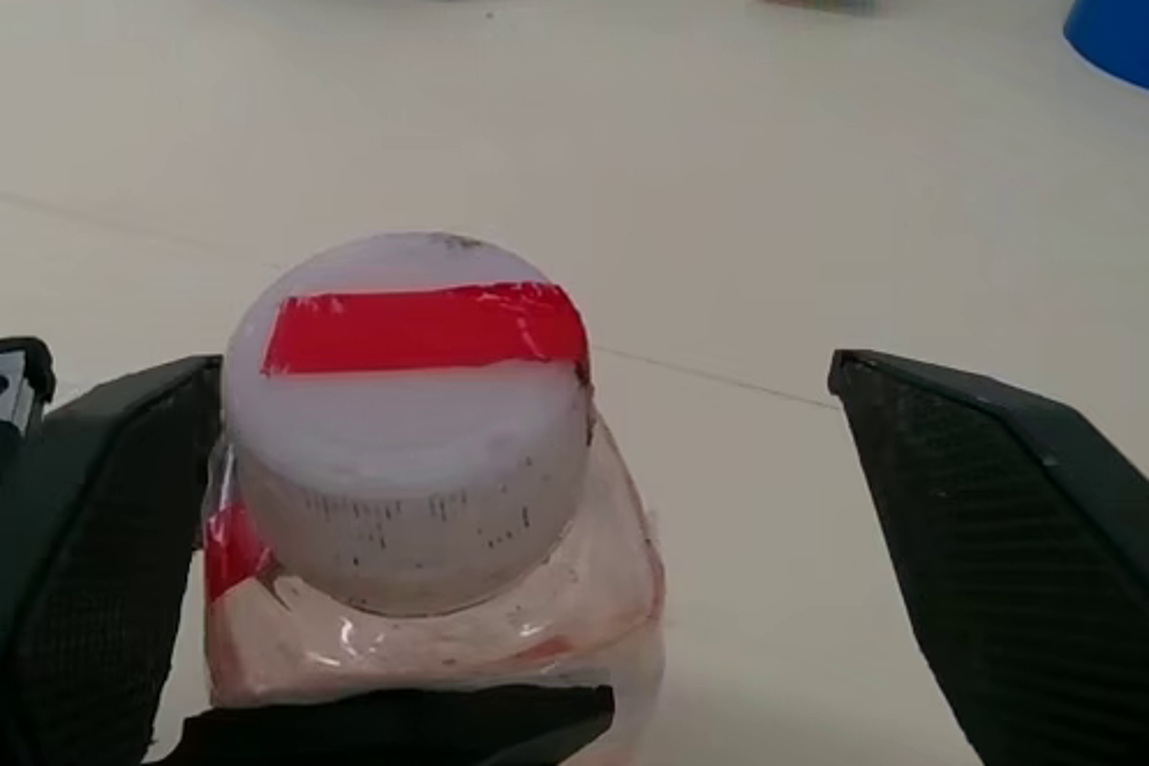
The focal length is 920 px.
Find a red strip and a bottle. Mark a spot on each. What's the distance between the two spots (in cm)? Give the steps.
Red strip: pixel (488, 322), depth ≈ 9.1 cm
Bottle: pixel (428, 517), depth ≈ 8.2 cm
Gap across the image ≈ 1.8 cm
Depth gap = 9.1 - 8.2 = 0.9 cm
Total distance = √(gap across the image² + depth gap²) = √(1.8² + 0.9²) = 2.0 cm
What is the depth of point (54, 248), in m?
0.381
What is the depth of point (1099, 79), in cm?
45.7
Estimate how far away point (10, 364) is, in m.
0.154
